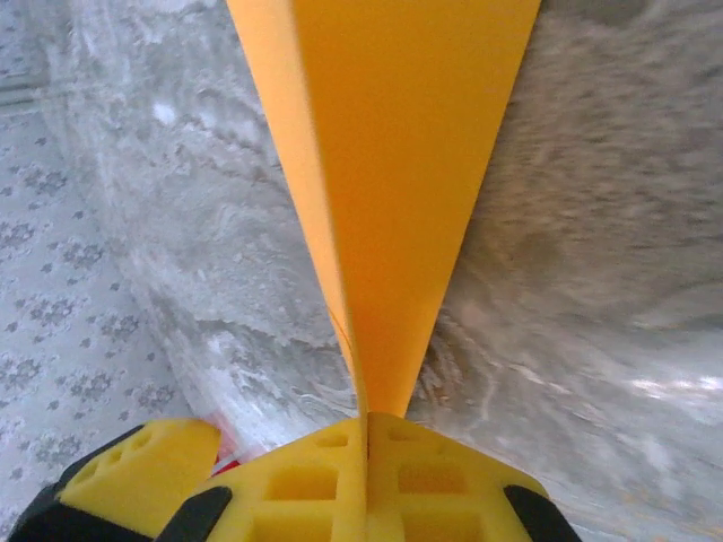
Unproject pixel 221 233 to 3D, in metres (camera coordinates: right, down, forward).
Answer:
(-0.080, -0.022, 0.249)

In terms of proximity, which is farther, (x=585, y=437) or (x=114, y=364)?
(x=114, y=364)

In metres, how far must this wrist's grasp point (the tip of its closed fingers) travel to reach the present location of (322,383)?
0.136

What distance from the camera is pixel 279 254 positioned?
0.669ft

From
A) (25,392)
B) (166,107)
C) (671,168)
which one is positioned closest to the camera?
(671,168)

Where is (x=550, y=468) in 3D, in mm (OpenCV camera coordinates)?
(54, 56, 126)

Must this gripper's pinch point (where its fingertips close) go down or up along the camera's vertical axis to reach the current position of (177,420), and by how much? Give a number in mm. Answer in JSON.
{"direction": "down", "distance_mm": 28}

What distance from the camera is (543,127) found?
8.8cm

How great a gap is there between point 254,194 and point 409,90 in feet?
0.392

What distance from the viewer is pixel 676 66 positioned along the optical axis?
6.8 centimetres

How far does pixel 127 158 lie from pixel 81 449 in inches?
17.45

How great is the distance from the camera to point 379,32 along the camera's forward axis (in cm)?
9.1

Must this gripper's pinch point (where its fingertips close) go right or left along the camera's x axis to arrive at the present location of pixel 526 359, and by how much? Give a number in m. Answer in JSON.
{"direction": "right", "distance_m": 0.042}

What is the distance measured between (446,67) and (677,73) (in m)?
0.040

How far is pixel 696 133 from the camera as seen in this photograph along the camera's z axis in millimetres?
70

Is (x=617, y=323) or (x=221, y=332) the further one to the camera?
(x=221, y=332)

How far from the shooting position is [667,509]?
0.102m

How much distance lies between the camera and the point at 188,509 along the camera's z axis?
59 mm

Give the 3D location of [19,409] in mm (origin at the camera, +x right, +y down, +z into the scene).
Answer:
(-435, 175, 554)

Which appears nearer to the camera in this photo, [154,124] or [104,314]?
[154,124]

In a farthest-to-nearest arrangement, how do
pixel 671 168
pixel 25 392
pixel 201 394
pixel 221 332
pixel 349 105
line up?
1. pixel 25 392
2. pixel 201 394
3. pixel 221 332
4. pixel 349 105
5. pixel 671 168

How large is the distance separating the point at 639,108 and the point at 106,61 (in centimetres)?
31.7

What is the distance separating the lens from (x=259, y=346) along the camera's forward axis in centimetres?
28.1

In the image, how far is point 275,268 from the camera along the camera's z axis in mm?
214

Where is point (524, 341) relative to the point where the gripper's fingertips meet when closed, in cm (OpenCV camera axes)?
(4.1, -1.7, 2.1)

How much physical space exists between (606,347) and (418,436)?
1.93 inches

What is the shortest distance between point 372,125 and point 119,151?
1.065 ft
